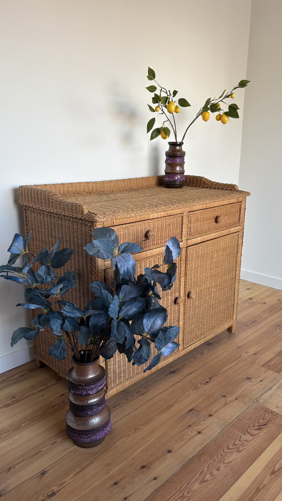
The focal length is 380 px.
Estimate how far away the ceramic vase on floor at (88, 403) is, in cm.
132.3
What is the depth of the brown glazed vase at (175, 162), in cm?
204.3
